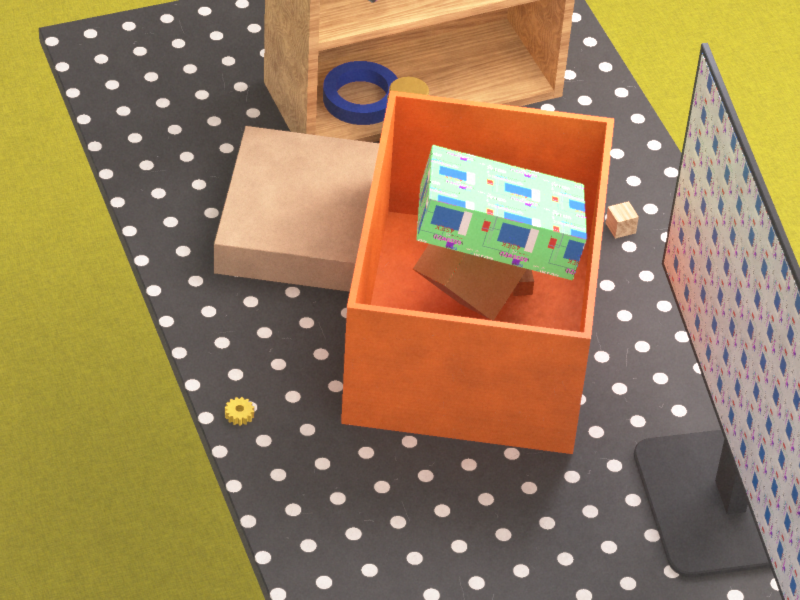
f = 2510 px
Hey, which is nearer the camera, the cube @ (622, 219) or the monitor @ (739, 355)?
the monitor
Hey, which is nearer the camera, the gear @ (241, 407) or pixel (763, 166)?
the gear @ (241, 407)
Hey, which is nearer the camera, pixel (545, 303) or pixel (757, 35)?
pixel (545, 303)
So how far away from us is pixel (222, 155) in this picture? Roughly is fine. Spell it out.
three hundred fifty-six centimetres
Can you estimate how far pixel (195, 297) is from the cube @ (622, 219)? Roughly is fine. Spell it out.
sixty centimetres
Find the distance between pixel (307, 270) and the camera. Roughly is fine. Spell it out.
three hundred thirty-seven centimetres
